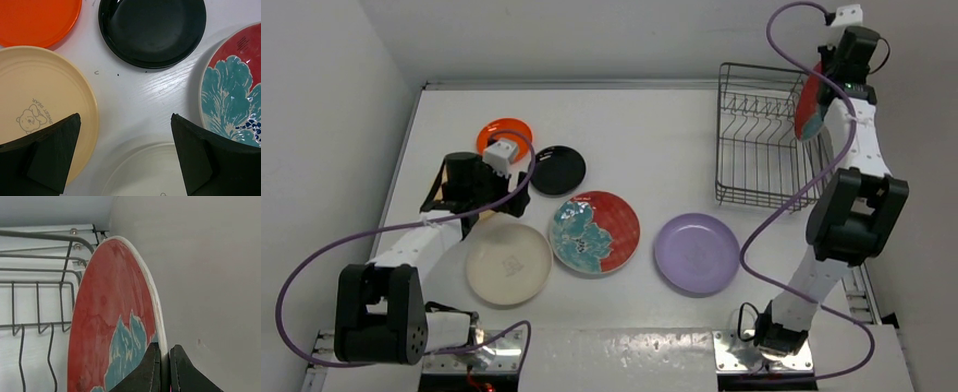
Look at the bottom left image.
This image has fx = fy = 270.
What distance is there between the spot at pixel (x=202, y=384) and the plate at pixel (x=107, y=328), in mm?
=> ~131 mm
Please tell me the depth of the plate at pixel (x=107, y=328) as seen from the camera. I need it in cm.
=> Around 21.0 cm.
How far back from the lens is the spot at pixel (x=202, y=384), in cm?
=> The depth is 8.6 cm.
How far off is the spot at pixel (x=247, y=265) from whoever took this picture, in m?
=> Roughly 0.218 m.
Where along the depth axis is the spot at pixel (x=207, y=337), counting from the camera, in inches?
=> Depth: 11.2 in.
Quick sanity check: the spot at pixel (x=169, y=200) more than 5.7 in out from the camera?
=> yes
